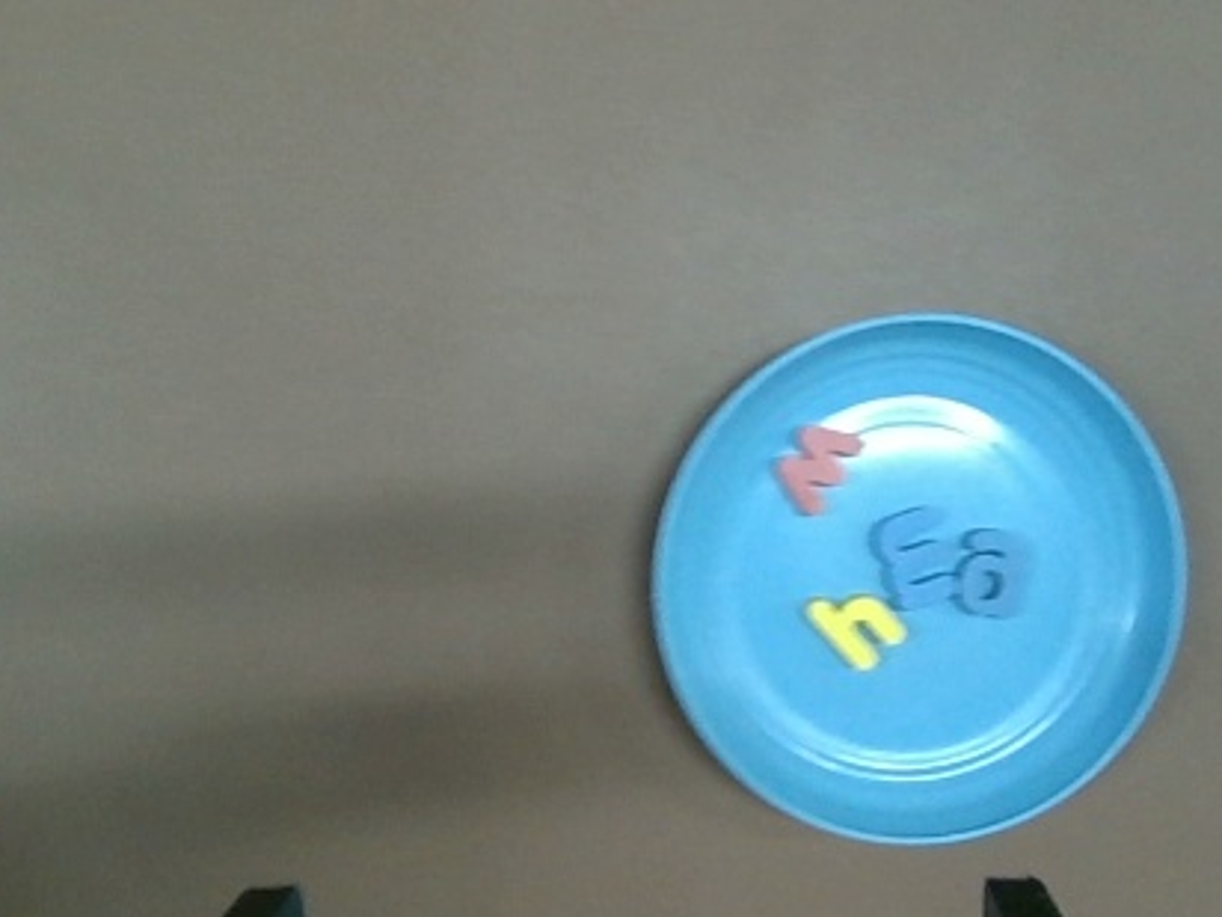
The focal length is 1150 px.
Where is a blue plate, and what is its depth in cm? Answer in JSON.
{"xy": [917, 562], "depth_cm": 43.9}
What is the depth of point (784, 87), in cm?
42.9
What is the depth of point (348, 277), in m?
0.423
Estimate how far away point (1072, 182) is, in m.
0.439
